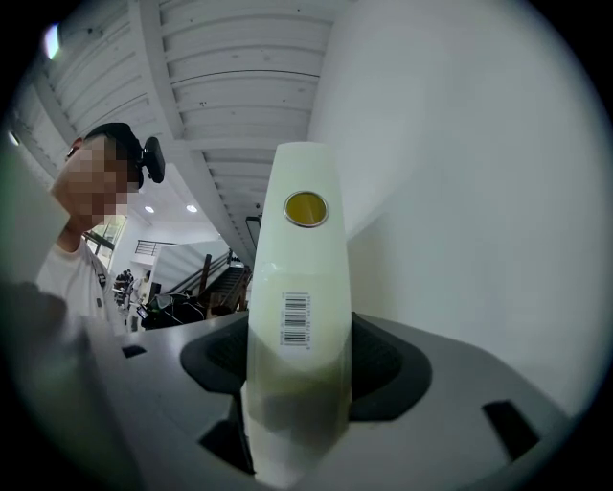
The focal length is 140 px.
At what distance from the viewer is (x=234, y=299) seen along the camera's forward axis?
3192 mm

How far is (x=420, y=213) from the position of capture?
11.7 centimetres

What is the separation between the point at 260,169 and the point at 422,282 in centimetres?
193.3

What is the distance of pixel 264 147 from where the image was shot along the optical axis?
1.14m

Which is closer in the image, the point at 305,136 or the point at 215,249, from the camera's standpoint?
the point at 305,136

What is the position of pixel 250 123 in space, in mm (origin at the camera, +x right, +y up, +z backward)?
(-513, 1115, -1066)

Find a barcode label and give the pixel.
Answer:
(298, 319)

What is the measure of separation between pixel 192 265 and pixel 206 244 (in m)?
1.26

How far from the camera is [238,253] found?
3904 mm

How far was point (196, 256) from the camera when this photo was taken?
4191mm

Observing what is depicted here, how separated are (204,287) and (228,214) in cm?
294.7

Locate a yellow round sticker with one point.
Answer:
(305, 208)

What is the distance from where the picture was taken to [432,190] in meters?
0.10

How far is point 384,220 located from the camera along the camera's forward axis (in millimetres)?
173

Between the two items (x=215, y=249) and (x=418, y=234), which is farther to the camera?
(x=215, y=249)

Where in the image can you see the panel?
(298, 289)

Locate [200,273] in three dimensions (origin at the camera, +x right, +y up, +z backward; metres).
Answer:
(-3.515, -1.026, -4.163)

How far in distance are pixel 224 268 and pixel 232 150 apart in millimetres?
5947

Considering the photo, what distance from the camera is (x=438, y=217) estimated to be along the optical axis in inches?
3.84
